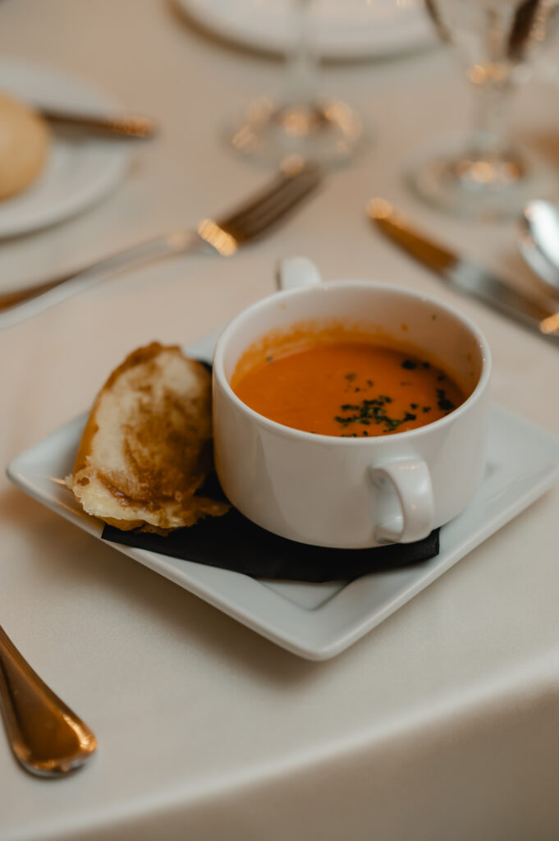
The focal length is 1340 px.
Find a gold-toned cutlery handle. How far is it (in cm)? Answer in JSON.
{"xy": [105, 124], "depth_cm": 72.8}
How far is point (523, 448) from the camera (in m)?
0.500
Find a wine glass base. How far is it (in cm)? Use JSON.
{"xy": [478, 181], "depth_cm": 72.5}
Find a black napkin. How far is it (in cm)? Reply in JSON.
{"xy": [272, 549], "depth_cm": 46.1}
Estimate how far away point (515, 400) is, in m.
0.569
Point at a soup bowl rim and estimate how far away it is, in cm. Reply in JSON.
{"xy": [341, 438], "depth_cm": 43.2}
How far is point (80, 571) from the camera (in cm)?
47.8
